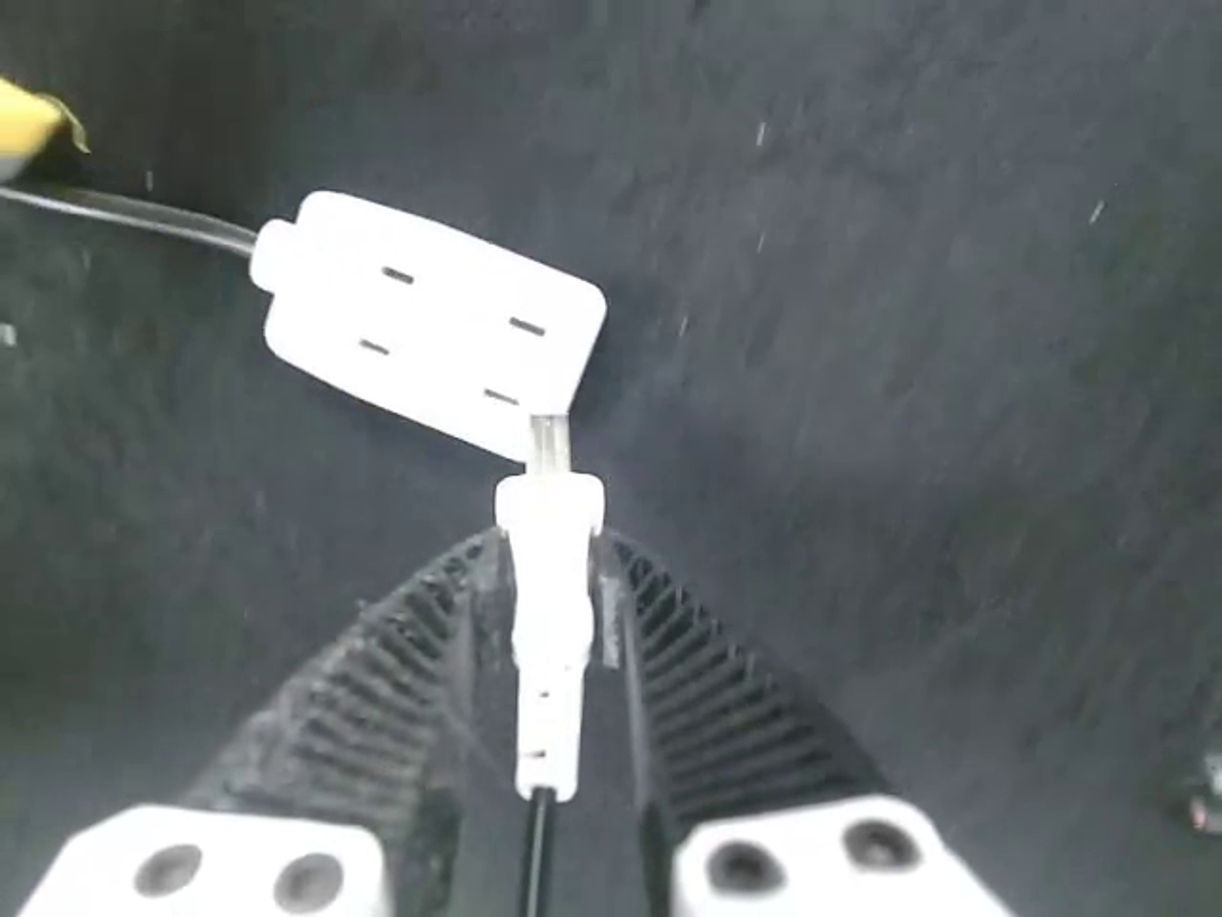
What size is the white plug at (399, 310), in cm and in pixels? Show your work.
Real size ≈ 5.8 cm
Endpoints: (254, 253), (577, 381)
Size in pixels = √((577 − 254)² + (381 − 253)²) = 347 px
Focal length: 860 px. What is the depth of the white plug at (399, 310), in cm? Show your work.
Depth = focal length × real size ÷ size in pixels = 860 × 5.8 ÷ 347 = 14.4 cm
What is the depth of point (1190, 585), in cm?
16.5
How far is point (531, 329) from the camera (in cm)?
14.8
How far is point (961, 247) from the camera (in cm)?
15.1
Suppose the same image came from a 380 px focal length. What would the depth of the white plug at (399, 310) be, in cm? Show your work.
Depth = focal length × real size ÷ size in pixels = 380 × 5.8 ÷ 347 = 6.4 cm
